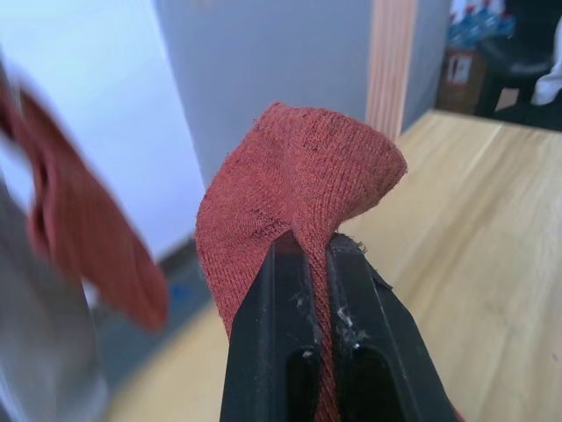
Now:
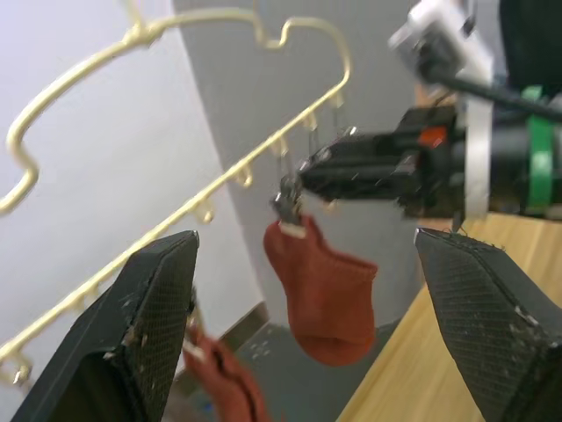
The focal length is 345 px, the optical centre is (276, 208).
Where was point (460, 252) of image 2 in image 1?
on the gripper
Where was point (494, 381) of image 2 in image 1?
on the gripper
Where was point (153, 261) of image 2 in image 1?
on the gripper
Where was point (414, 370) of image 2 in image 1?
hidden
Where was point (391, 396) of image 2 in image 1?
hidden
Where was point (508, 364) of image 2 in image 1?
on the gripper
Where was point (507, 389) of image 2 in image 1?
on the gripper
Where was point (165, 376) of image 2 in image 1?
on the gripper
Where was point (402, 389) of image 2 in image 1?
hidden
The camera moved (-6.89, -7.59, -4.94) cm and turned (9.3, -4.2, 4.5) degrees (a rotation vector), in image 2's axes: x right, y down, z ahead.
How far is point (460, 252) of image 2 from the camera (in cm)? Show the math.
Same point in image 1: it moves with the camera, so can't triangulate
Depth: about 8.1 cm
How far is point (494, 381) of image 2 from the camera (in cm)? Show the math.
Same point in image 1: it moves with the camera, so can't triangulate
Depth: about 6.8 cm
